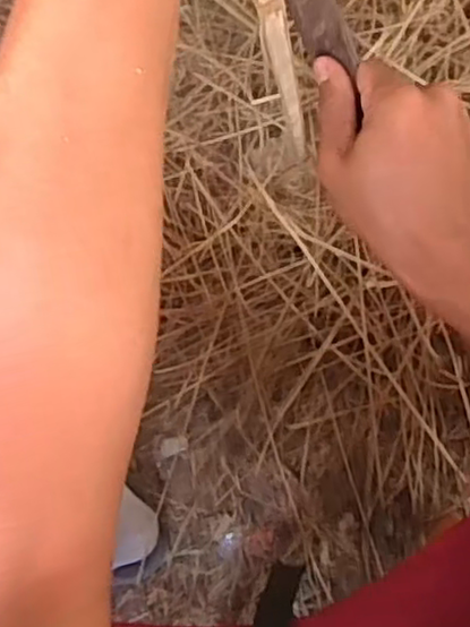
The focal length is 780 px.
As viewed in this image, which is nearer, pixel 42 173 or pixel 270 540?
pixel 42 173

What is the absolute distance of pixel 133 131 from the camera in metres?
0.23

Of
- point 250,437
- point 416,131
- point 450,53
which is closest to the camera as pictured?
point 416,131

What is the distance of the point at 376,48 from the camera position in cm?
78.5

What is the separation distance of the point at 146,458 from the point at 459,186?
566 millimetres

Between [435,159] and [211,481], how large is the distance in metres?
0.55

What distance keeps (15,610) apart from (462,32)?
702 mm

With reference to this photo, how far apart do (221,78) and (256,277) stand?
8.47 inches

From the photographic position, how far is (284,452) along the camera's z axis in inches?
32.85

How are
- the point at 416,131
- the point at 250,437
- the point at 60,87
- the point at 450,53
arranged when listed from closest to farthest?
the point at 60,87
the point at 416,131
the point at 450,53
the point at 250,437

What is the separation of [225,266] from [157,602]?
0.36m

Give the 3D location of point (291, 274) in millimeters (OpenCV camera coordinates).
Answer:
(58, -40, 789)

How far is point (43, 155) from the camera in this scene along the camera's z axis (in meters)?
0.22

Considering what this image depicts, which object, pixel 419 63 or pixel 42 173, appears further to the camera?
pixel 419 63

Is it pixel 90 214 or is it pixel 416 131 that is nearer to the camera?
pixel 90 214

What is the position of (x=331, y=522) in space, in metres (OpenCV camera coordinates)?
(0.104, 0.225, 0.837)

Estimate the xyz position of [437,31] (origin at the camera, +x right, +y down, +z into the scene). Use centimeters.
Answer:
(20.3, -28.4, 76.7)

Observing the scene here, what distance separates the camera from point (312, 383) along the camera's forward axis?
810 millimetres

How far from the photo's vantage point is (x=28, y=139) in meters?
0.22

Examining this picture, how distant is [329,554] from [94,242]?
0.67 meters

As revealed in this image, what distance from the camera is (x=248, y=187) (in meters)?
0.82

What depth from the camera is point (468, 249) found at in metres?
0.38

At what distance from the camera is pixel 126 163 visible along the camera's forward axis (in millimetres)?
230
